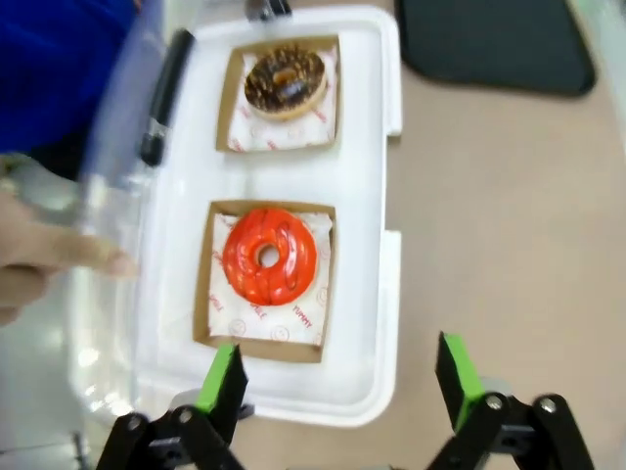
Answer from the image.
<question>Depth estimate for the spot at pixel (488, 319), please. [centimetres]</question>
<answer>Looks like 31 cm.</answer>
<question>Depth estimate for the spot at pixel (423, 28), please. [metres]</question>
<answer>Looks like 0.37 m.</answer>
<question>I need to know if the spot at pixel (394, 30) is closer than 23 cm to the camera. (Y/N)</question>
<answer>N</answer>
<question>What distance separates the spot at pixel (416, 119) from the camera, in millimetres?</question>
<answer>Close to 355 mm.</answer>
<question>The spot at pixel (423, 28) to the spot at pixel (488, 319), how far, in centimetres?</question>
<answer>Roughly 35 cm in a straight line.</answer>
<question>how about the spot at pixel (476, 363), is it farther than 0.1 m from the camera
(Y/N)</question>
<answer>Y</answer>
